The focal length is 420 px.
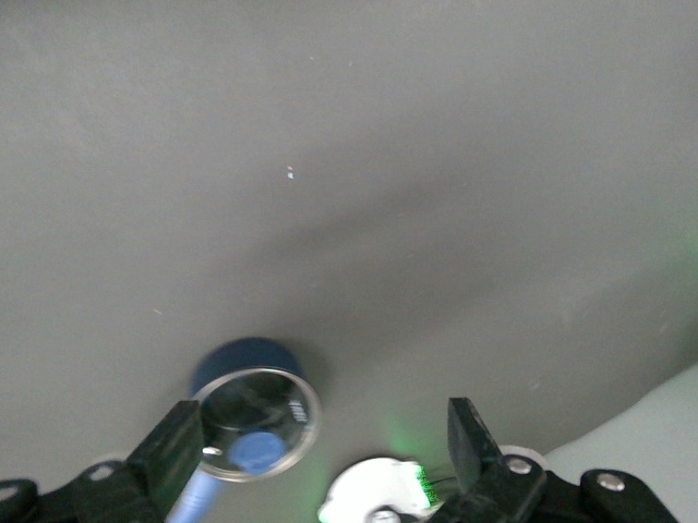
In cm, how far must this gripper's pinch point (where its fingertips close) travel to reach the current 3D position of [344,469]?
63.7

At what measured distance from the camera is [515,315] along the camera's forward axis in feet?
2.397

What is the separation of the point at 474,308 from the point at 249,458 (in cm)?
41.1

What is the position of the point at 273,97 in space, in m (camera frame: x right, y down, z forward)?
(-0.092, -0.196, 0.489)

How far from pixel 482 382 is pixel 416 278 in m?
0.268

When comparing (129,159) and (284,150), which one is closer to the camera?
(129,159)

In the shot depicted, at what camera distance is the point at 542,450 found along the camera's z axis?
89.2 centimetres

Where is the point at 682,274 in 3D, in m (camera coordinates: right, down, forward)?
(0.657, 0.016, 0.835)

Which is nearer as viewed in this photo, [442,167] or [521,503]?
[521,503]

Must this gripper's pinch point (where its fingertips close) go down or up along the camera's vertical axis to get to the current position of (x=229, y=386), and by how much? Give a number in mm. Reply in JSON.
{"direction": "down", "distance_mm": 89}

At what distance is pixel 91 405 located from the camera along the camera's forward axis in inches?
21.58

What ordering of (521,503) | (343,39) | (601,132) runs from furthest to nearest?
(601,132), (343,39), (521,503)

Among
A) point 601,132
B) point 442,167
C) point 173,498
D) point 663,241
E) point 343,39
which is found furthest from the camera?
point 663,241

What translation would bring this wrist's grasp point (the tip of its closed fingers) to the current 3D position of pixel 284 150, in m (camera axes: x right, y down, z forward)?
(-0.073, -0.202, 0.349)

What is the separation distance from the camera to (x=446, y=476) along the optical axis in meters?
0.822

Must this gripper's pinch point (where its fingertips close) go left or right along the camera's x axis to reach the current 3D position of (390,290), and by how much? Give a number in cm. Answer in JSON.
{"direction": "right", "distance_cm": 6.8}

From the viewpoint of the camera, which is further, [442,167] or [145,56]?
[442,167]

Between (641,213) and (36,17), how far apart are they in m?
0.893

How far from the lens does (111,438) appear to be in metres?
0.574

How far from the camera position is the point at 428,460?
78.9cm

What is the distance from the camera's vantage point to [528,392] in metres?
0.812

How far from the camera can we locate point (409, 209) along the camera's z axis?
59.6 centimetres

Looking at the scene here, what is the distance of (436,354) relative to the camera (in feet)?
2.315

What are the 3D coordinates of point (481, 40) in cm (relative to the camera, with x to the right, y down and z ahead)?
(16.7, -29.2, 54.3)

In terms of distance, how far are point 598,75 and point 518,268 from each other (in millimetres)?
309

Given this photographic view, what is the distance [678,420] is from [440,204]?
29.76 inches
